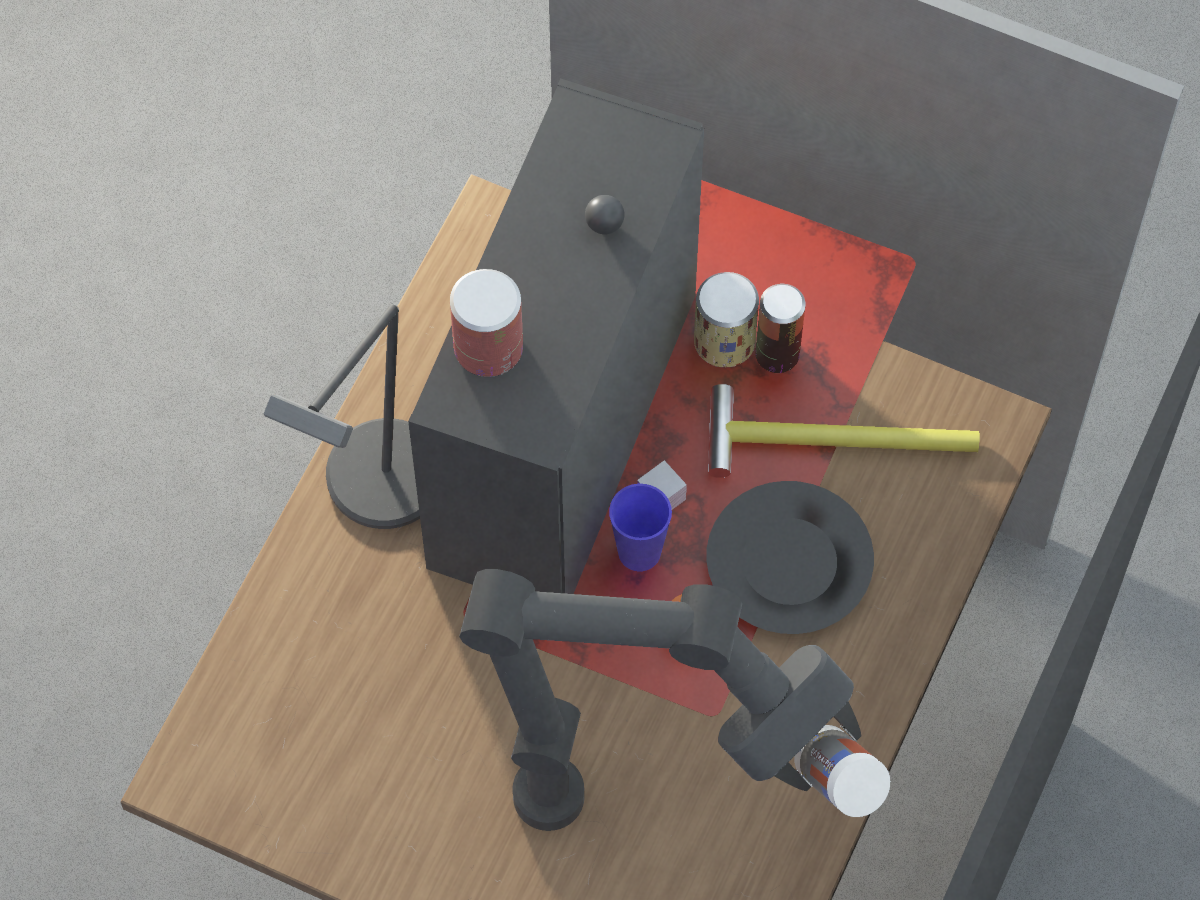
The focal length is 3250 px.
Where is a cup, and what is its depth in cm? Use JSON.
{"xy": [640, 525], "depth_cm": 377.6}
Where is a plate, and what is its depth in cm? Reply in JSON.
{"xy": [791, 556], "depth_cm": 377.9}
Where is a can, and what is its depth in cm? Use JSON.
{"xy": [780, 328], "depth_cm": 378.1}
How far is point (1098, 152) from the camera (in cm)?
382.2
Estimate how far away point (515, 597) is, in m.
3.180
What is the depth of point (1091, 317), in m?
4.150
